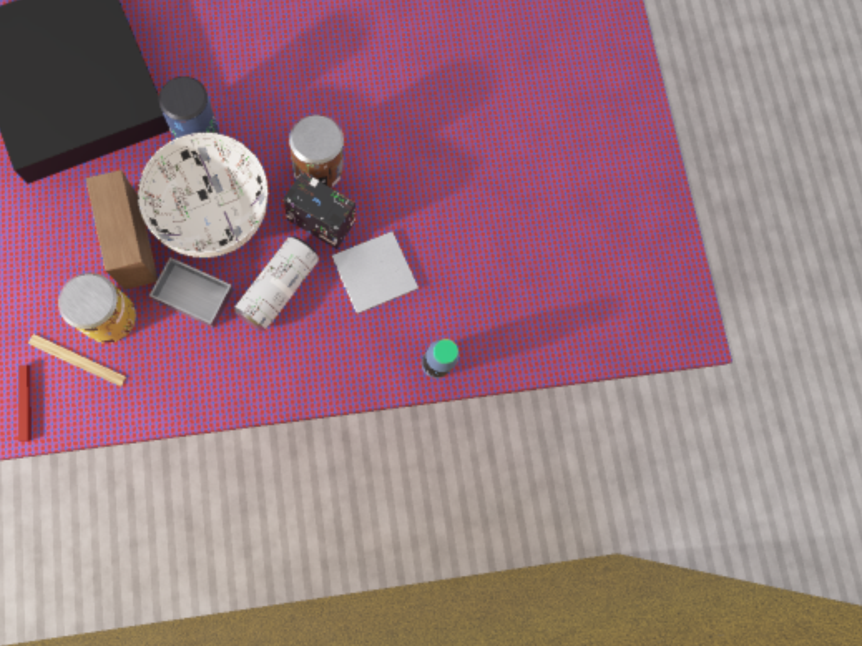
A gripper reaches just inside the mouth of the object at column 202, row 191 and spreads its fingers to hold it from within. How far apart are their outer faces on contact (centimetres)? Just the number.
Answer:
17.1
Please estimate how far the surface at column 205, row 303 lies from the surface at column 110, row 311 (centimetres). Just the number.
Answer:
15.1
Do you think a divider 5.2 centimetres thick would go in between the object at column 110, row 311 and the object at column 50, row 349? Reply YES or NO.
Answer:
NO
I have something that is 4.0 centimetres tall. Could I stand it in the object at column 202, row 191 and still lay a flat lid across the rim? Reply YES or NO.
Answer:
YES
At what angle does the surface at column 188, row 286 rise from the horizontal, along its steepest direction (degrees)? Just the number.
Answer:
0
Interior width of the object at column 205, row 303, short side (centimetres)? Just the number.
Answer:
5.5
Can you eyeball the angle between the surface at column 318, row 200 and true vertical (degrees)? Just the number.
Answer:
90
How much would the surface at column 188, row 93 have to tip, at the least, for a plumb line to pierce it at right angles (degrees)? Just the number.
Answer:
0
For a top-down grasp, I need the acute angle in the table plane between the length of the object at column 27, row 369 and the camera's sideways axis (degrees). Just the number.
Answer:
83
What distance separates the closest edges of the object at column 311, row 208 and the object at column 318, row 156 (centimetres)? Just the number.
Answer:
0.8
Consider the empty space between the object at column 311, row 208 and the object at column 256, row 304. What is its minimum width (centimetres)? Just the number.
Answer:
2.5
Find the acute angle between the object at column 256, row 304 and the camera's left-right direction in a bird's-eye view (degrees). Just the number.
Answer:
56
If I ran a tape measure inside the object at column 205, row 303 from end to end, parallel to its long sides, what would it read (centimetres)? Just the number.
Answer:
8.9
